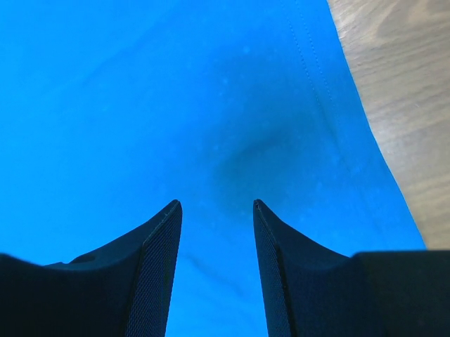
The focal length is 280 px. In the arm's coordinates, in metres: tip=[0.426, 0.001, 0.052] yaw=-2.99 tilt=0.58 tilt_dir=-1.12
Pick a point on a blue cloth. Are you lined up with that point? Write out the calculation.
Blue cloth: pixel (214, 105)
Spot straight below the gripper: (228, 182)
Offset right in the image ≈ -0.008 m
Offset up in the image ≈ 0.050 m
Image right, in the arm's axes = (cos(yaw), sin(yaw)) = (cos(-2.99), sin(-2.99)) = (-0.989, -0.151)
Image up, in the arm's axes = (-sin(yaw), cos(yaw)) = (0.151, -0.989)
Move = offset right × image right + offset up × image up = -0.008 × (-0.989, -0.151) + 0.050 × (0.151, -0.989) = (0.015, -0.048) m
Target = tip + move = (0.426, 0.001) + (0.015, -0.048) = (0.441, -0.047) m
Distance to move = √(0.015² + (-0.048)²) = 0.050 m
Lined up (within 0.02 m)? 0.050 ≥ 0.02, so no
